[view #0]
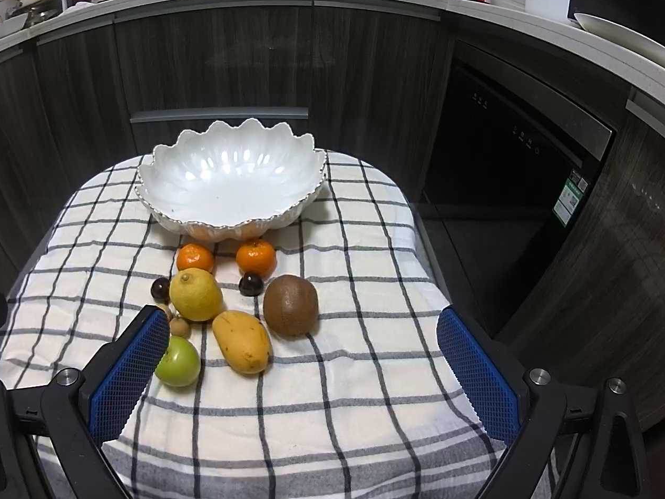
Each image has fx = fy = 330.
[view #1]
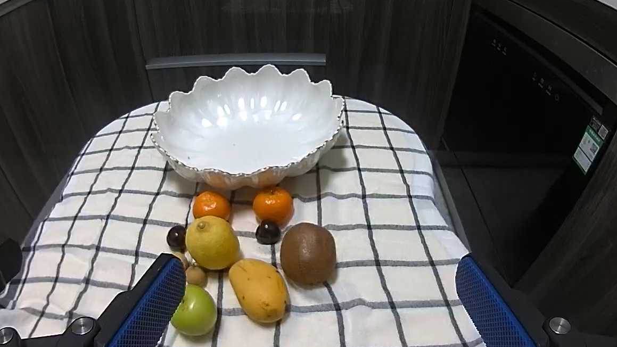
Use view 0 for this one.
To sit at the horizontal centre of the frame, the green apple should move right.
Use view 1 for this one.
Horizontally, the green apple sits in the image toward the left.
